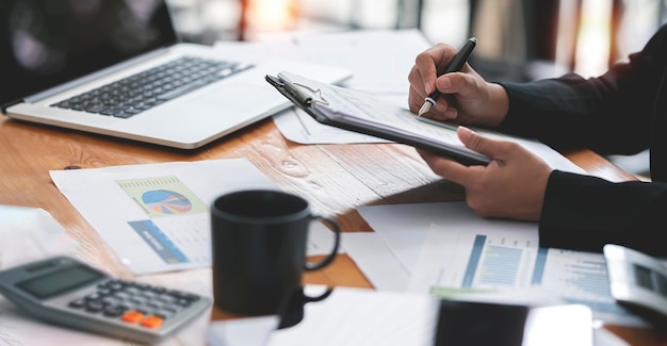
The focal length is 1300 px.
the black ceramic mug broader than 0.05 m
a: Yes b: No
Answer:
a
How far into the scene is the black ceramic mug, counting from the camera?
a: 0.63 m b: 1.78 m c: 2.99 m d: 1.06 m
Answer:
d
Estimate the distance between the camera and the black pen seen at (450,68).
a: 0.72 m b: 3.28 m c: 7.00 m d: 1.54 m
Answer:
d
